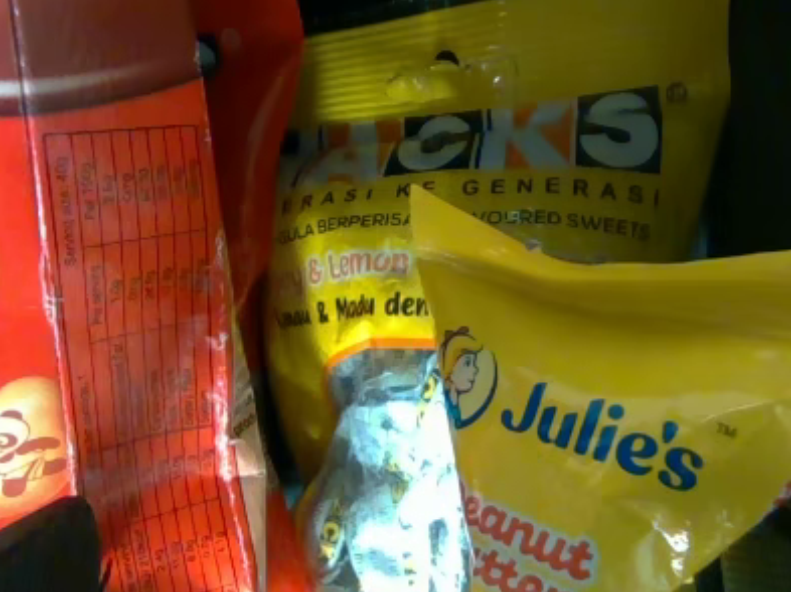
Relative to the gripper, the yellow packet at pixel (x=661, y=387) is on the right.
